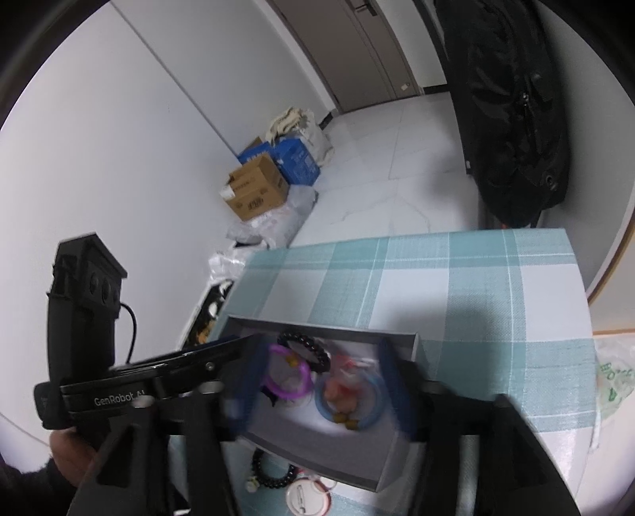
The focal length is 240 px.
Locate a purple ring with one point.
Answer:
(287,375)

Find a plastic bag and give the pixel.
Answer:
(613, 385)

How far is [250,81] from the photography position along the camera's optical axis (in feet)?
4.00

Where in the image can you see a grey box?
(397, 341)

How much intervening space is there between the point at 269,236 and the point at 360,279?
2.785 ft

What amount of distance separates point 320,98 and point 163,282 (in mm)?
2157

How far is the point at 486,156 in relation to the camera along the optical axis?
11.22 inches

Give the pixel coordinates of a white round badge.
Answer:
(308,498)

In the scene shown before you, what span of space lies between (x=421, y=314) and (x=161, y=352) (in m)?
1.09

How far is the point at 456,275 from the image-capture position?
20.8 cm

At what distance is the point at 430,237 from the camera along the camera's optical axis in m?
0.25

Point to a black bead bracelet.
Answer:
(304, 347)

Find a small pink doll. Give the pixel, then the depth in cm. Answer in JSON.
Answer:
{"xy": [341, 391], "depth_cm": 17.7}

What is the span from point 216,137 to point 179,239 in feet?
1.95

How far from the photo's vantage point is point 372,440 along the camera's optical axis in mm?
154

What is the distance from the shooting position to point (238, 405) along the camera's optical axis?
0.234 feet

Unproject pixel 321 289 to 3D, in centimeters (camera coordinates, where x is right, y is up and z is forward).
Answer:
(-0.2, -1.6, 28.1)

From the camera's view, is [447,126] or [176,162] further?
[447,126]

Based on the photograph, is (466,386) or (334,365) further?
(334,365)

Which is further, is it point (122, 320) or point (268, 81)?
point (268, 81)

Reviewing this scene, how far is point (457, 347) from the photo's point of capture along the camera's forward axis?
0.17 metres

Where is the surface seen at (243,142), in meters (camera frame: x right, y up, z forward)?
(-0.471, 0.789, 1.250)

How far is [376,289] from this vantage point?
24.5 centimetres
